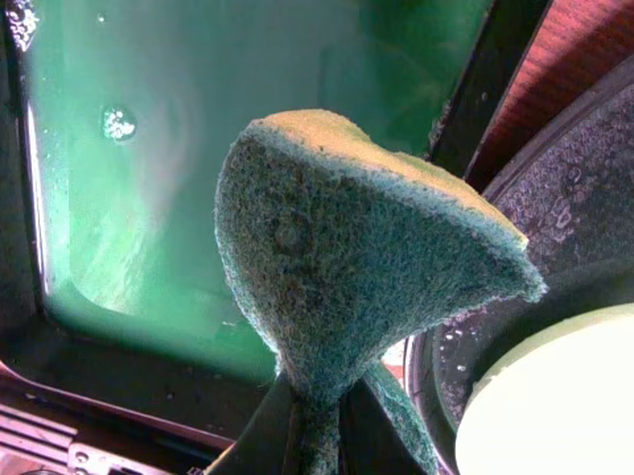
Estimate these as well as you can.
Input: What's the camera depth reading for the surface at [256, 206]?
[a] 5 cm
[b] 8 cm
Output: b
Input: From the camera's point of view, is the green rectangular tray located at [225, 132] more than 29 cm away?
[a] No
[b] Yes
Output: a
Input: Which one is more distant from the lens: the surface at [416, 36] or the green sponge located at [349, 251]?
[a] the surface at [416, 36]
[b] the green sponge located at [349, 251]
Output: a
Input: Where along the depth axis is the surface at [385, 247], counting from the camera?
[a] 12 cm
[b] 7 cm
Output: b
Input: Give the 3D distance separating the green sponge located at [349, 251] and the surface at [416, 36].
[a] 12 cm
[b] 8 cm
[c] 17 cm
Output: a
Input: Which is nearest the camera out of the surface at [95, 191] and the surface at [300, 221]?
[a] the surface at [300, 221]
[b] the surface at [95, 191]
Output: a
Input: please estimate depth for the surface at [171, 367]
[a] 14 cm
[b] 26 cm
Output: b
